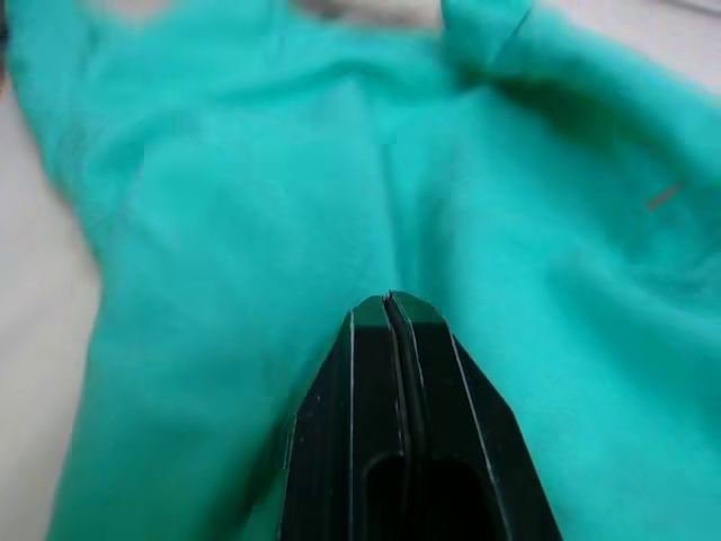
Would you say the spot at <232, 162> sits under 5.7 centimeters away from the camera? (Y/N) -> N
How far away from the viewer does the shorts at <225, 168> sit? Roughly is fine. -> 12 centimeters
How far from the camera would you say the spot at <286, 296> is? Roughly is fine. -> 10 centimeters
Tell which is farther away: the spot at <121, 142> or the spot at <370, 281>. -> the spot at <121, 142>
